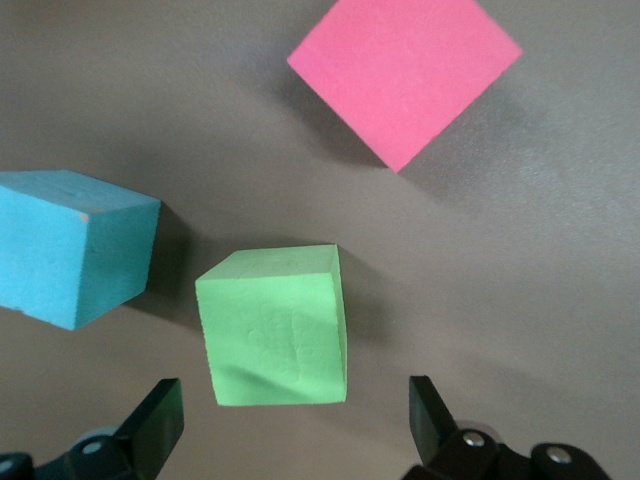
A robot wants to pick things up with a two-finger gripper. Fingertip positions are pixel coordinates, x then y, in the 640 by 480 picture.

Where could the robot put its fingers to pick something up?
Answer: [[235, 239], [361, 370]]

